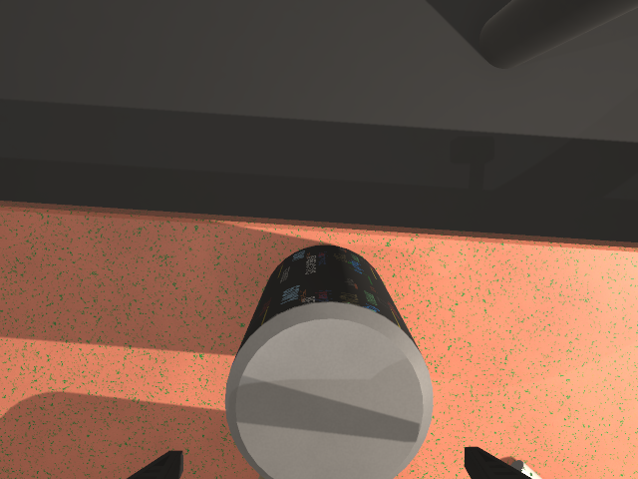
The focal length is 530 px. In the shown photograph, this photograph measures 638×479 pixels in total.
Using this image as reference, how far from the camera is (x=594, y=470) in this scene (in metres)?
0.297

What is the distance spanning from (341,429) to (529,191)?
83.4cm

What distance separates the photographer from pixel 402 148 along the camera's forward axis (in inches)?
35.19

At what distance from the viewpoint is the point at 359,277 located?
0.207m

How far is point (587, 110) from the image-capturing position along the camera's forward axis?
885 mm

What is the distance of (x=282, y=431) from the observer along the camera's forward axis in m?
0.163

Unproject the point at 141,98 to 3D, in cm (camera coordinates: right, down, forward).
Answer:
(-29.8, -23.6, 88.1)

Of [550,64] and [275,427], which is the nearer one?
[275,427]

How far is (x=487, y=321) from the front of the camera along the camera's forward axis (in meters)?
0.285

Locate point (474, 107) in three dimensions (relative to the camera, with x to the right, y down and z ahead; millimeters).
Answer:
(261, -222, 884)

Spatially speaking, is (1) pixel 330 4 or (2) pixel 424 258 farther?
(1) pixel 330 4

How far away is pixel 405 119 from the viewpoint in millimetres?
887

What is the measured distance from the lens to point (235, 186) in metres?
0.903

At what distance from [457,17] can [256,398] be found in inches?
33.47

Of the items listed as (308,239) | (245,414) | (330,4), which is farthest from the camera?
(330,4)

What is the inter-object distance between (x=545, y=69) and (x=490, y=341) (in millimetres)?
736

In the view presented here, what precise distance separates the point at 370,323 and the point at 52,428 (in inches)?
8.92
